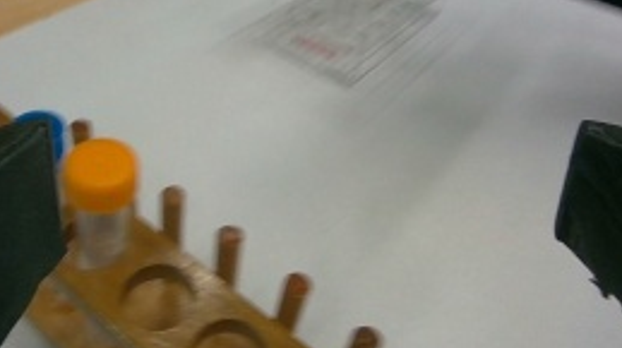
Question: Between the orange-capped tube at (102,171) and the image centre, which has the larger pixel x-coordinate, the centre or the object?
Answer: the centre

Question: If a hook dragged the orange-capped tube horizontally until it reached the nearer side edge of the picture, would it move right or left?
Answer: left

